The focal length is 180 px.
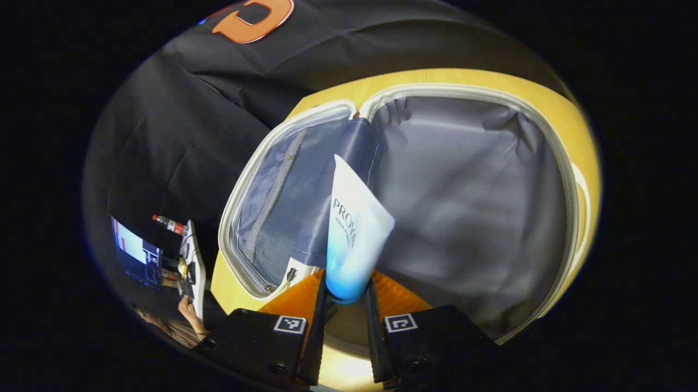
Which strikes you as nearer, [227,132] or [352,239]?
[352,239]

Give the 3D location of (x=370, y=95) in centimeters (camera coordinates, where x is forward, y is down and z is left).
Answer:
(30.8, -25.3, -4.9)

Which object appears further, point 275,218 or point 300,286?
point 275,218

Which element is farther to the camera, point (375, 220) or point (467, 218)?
point (467, 218)

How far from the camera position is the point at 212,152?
557mm

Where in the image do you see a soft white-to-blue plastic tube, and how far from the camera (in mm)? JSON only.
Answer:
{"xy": [355, 239], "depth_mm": 85}

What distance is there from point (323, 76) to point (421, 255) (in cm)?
52.5

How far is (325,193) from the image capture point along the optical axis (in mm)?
133

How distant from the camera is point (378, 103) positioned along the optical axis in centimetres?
17.2

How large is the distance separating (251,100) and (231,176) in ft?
1.323

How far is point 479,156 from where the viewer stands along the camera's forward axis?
14.6cm

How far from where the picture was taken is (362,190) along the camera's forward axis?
0.082 m

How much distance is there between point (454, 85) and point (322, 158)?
19.5cm

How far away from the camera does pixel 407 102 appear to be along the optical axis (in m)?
0.173

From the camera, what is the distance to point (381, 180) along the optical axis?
18.8 cm

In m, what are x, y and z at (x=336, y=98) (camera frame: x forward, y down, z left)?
(0.364, -0.281, 0.027)

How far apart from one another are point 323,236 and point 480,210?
144 mm

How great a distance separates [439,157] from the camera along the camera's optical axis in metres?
0.170
